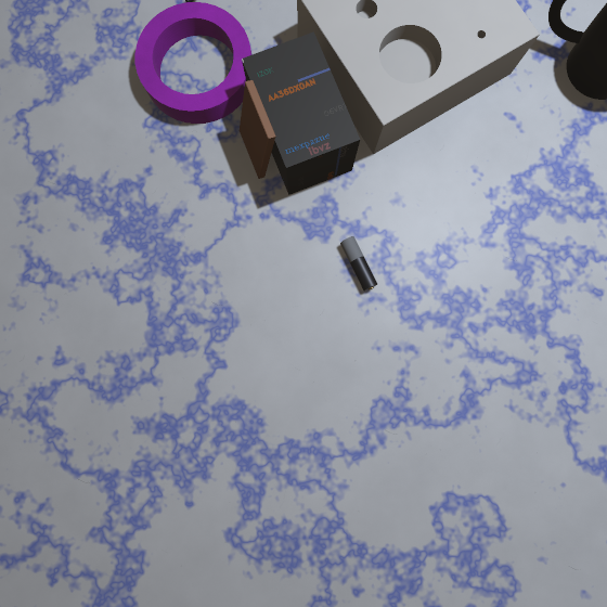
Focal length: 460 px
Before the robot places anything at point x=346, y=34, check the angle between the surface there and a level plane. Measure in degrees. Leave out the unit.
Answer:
0
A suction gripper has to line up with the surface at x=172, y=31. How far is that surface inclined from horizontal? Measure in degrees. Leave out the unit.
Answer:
89
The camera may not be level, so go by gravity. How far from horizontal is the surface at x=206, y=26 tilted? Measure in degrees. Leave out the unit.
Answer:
89
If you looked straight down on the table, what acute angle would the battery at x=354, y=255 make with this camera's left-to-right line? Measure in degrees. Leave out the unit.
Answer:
64
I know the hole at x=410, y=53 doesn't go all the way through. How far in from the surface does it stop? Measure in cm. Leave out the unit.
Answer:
1.8
